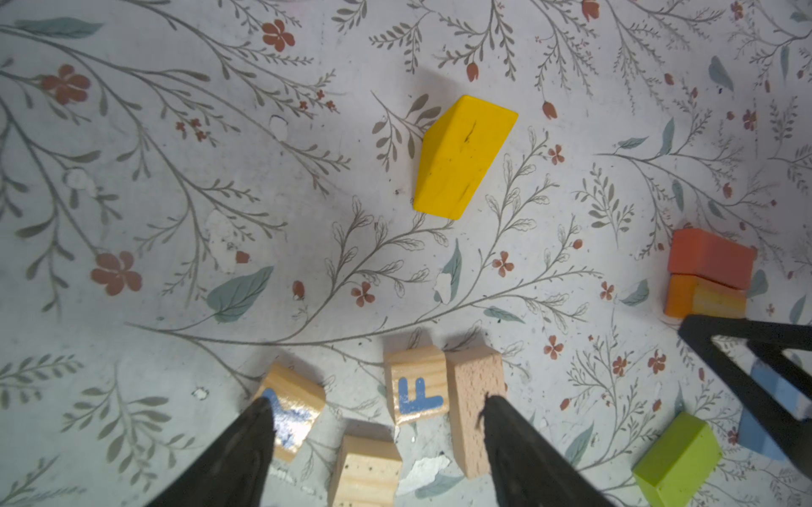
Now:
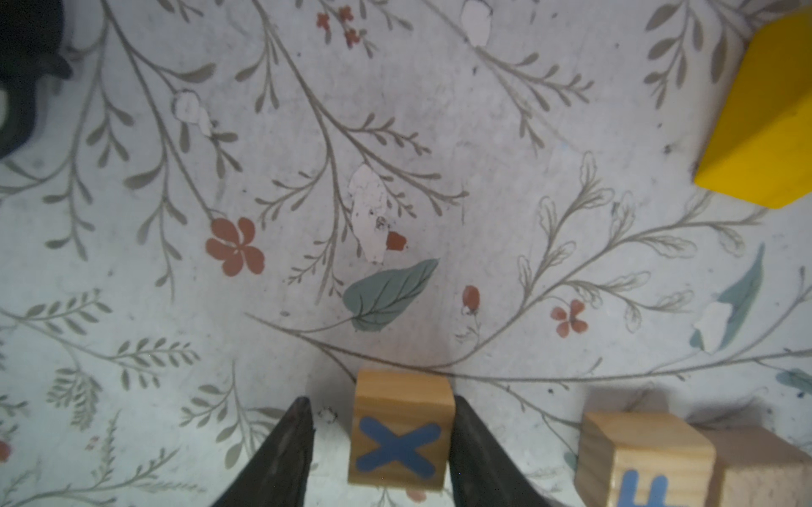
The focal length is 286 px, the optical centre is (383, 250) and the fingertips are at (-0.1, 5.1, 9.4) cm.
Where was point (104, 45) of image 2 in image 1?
[5, 139]
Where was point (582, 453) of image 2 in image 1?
[385, 382]
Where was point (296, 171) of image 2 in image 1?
[165, 217]
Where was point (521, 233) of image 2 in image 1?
[324, 244]
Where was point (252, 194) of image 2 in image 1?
[130, 235]
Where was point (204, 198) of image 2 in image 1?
[90, 240]
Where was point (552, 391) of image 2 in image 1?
[361, 343]
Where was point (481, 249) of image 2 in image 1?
[301, 256]
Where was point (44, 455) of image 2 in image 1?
out of view
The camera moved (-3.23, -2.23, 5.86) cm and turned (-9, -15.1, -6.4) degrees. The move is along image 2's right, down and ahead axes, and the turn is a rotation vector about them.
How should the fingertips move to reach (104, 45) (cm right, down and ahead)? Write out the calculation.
Match in image 1: (5, 139)
Lens distortion: small
With the camera's turn undone = (5, 139) rotated by (9, 15.1, 6.4) degrees = (156, 87)
Parallax in x = 156 - 104 = 52 px
Pixels from centre = 156 - 383 = -227 px
Depth = (focal length * move right - pixels from centre * move ahead) / parallax = (286 * (-3.23) - (-227) * 5.86) / 52 = (-923.78 - (-1330.22)) / 52 = 406.44 / 52 = 7.8 cm
Right of the camera ≈ -7.6 cm
Down from the camera ≈ -5.3 cm
From the fingertips = (right, down, depth) - fingertips = (-7.6, -5.3, 7.8) - (-0.1, 5.1, 9.4) = (-7.5, -10.4, -1.6) cm
Is that point where the fingertips would close? no
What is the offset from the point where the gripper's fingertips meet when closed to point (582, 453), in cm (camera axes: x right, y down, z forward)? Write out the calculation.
Match in image 1: (385, 382)
Lens distortion: small
With the camera's turn undone = (385, 382) rotated by (9, 15.1, 6.4) degrees = (448, 337)
Parallax in x = 448 - 582 = -134 px
Pixels from centre = 448 - 383 = 65 px
Depth = (focal length * move right - pixels from centre * move ahead) / parallax = (286 * (-3.23) - 65 * 5.86) / (-134) = (-923.78 - 380.9) / (-134) = -1304.68 / (-134) = 9.7 cm
Right of the camera ≈ 6.8 cm
Down from the camera ≈ 6.5 cm
From the fingertips = (right, down, depth) - fingertips = (6.8, 6.5, 9.7) - (-0.1, 5.1, 9.4) = (6.9, 1.4, 0.3) cm
Is that point where the fingertips would close? no
